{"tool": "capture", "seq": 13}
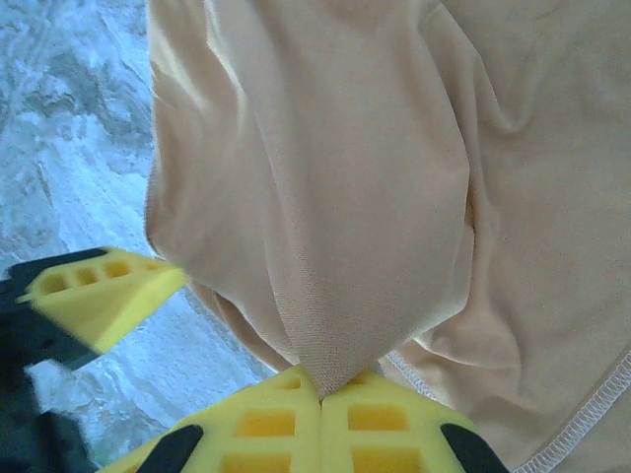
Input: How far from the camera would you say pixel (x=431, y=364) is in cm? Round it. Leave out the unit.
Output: 21
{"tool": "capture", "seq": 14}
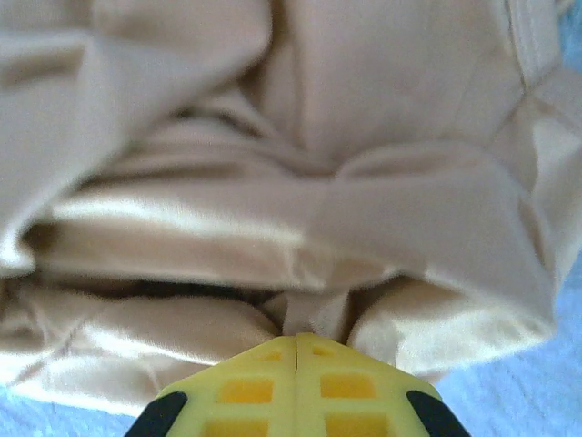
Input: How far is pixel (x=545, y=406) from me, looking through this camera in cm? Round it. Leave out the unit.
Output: 12
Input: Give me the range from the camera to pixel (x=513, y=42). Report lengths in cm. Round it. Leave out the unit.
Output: 10
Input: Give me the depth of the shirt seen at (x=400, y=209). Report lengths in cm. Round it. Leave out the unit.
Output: 8
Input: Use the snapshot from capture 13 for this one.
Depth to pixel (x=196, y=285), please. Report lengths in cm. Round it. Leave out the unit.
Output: 28
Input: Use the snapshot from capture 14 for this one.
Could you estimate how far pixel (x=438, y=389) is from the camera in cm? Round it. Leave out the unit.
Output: 13
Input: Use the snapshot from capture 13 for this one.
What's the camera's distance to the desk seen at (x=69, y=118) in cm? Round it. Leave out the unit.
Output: 36
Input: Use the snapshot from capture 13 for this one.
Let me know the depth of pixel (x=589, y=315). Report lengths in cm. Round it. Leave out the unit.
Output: 18
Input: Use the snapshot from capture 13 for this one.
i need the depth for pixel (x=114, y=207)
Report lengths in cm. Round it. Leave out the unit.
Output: 34
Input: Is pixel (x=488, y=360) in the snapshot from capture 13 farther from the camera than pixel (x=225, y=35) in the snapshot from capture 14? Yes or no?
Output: Yes.
